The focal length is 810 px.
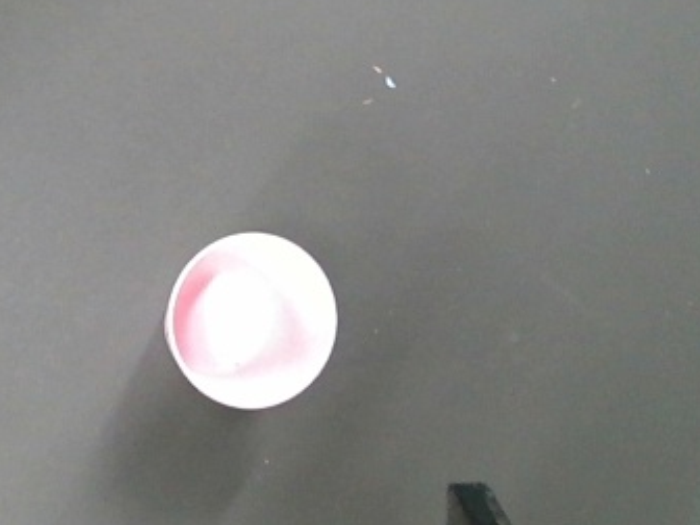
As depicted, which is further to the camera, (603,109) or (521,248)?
(603,109)

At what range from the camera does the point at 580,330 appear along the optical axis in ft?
1.64

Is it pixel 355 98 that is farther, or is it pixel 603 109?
pixel 603 109

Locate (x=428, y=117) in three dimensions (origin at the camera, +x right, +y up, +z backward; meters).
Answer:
(0.045, 0.085, -0.479)

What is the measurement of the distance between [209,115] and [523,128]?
0.20m

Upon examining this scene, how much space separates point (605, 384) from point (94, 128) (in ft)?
1.09

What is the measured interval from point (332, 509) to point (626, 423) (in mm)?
191

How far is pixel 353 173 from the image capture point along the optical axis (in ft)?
1.50

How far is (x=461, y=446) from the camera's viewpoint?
0.46 metres

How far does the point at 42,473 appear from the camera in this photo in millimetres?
381

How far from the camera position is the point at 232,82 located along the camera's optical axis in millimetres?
438

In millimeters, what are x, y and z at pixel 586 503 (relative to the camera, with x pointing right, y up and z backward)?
(136, -139, -488)

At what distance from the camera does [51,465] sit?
1.256 ft

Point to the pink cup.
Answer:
(253, 321)

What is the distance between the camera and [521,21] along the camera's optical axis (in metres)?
0.51

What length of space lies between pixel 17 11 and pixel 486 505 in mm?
365

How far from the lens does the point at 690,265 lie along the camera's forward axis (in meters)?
0.54

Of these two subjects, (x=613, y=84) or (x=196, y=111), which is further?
(x=613, y=84)
